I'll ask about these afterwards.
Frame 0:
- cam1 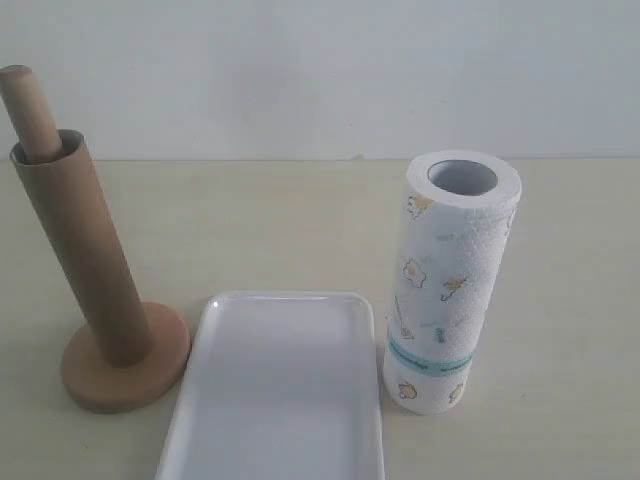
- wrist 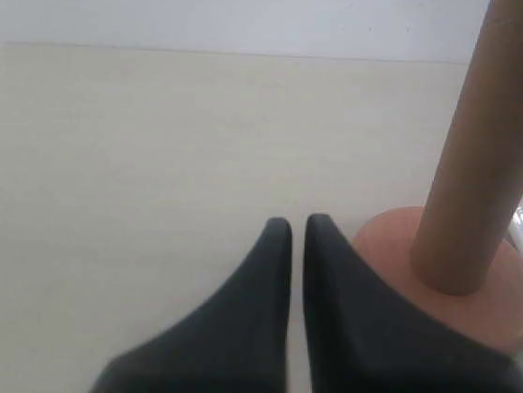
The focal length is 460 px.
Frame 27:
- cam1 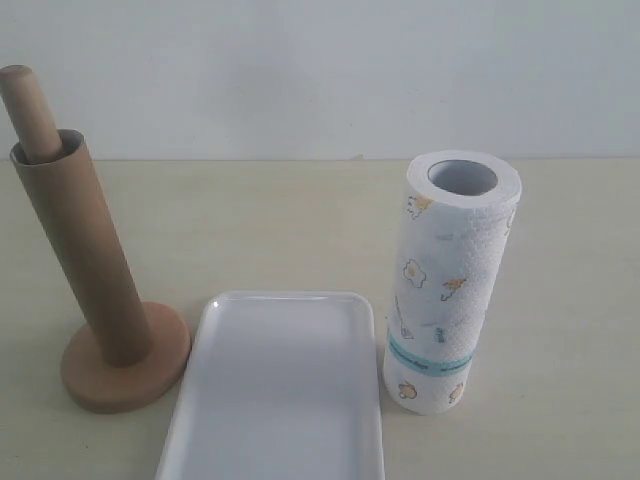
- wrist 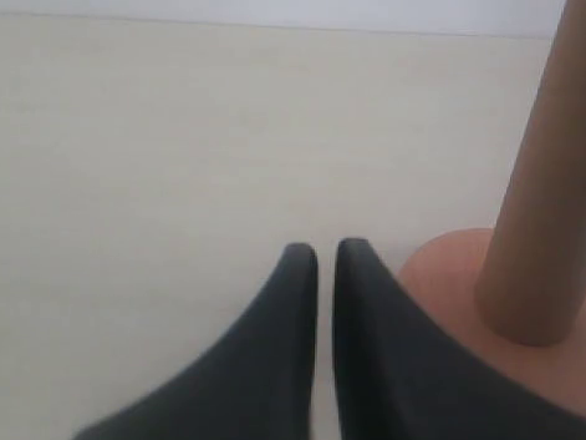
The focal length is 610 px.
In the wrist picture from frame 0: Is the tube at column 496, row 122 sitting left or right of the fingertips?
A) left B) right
B

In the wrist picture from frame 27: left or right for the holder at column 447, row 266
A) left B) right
B

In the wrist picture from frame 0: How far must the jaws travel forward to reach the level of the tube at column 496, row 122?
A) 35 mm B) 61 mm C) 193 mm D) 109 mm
D

